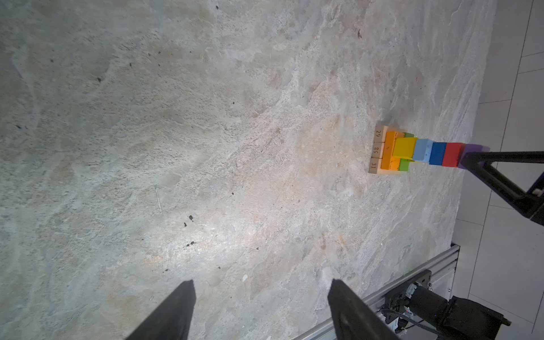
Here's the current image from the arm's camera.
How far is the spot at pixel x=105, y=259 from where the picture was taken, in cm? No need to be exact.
17
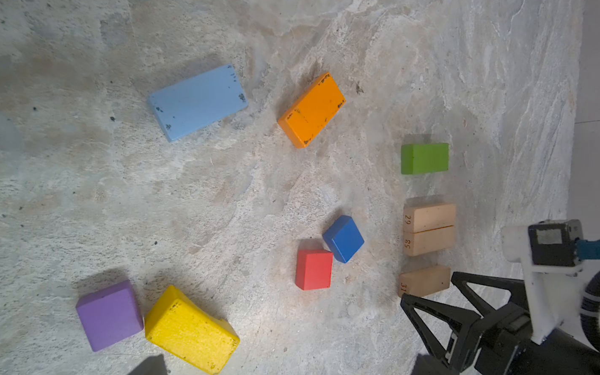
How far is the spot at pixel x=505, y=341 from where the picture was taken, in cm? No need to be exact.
23
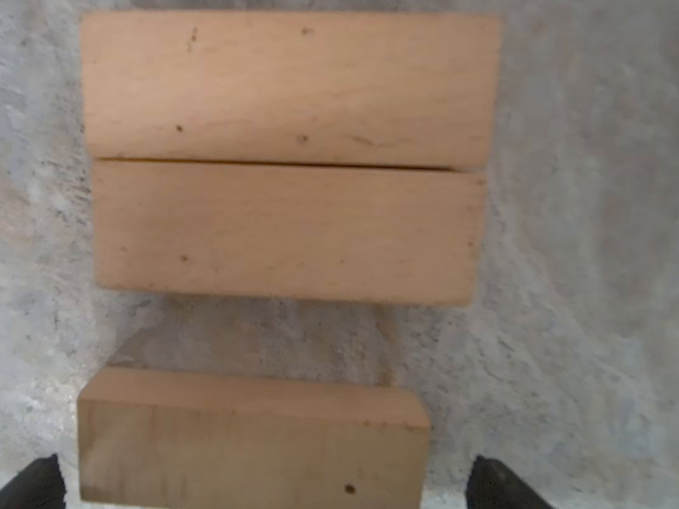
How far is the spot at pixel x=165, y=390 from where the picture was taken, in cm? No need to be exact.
9
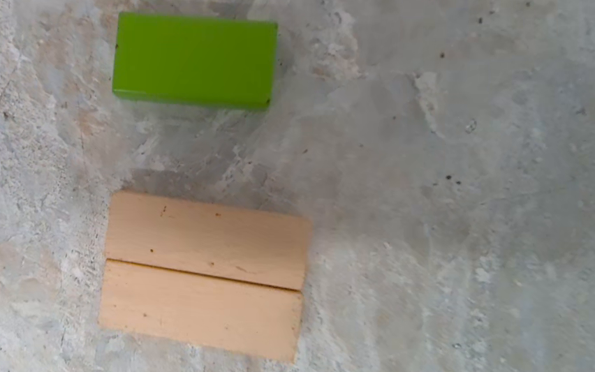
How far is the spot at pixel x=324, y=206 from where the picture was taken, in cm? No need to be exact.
20
